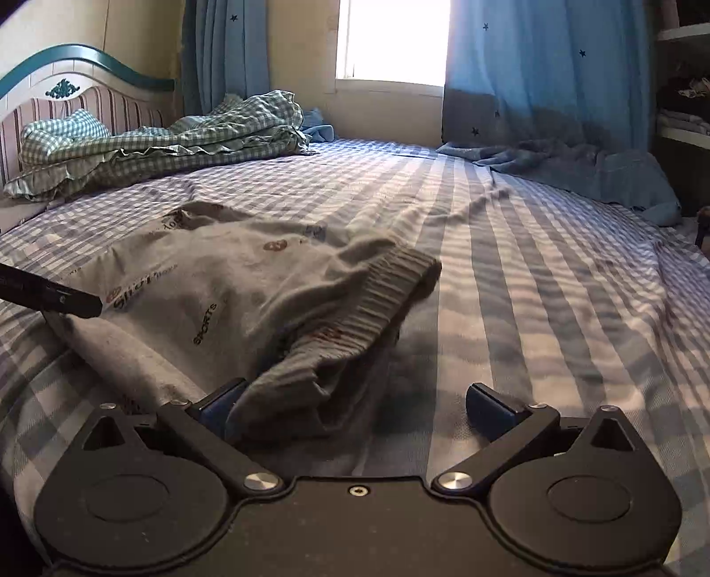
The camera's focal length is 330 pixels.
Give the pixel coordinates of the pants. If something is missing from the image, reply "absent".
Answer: [213, 284]
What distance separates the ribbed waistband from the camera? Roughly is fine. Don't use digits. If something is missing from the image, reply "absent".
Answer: Fifteen centimetres.
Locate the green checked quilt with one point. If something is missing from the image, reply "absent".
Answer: [169, 138]
